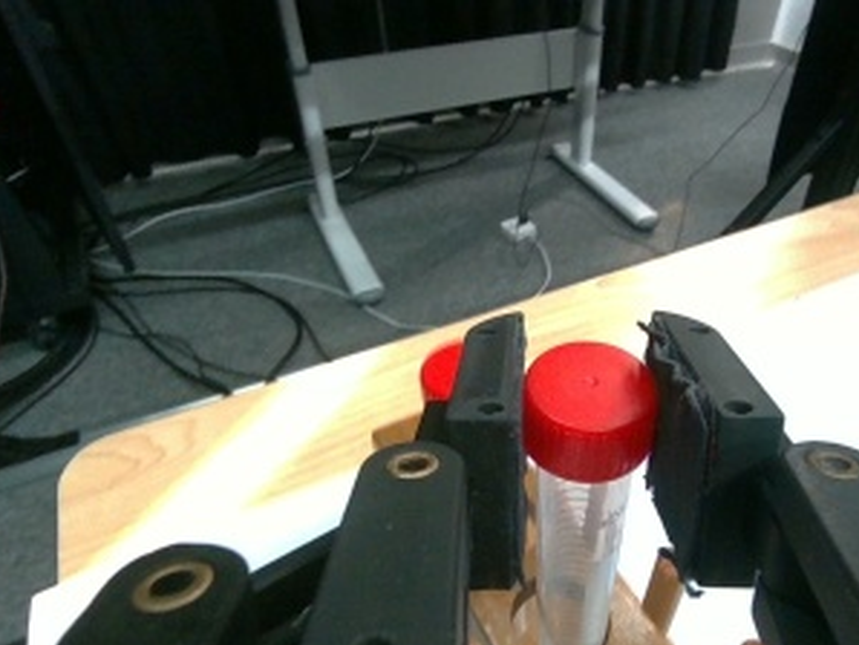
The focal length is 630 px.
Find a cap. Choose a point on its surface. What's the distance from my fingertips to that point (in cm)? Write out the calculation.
Where the fingertips would meet: pixel (580, 388), depth ≈ 11.4 cm
Cap: pixel (589, 387), depth ≈ 9.1 cm
Forward = object depth - fingertip depth = 9.1 - 11.4 = -2.3 cm
Right of the fingertips ≈ -0.1 cm
Down from the fingertips ≈ -0.2 cm
Distance = √(forward² + right² + down²) = √((-2.3)² + (-0.1)² + (-0.2)²) = 2.3 cm
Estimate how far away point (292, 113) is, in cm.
192.9
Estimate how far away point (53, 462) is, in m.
1.056
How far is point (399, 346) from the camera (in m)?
0.371
